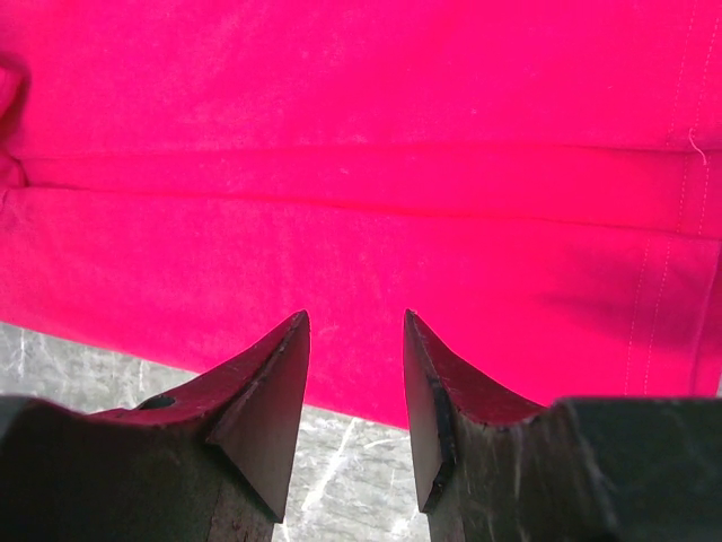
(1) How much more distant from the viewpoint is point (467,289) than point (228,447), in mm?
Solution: The gap is 133mm.
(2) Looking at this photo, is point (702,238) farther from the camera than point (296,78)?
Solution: Nope.
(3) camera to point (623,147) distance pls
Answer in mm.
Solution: Depth: 160mm.
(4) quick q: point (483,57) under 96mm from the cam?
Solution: Nope.
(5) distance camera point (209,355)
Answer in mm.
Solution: Approximately 275mm.
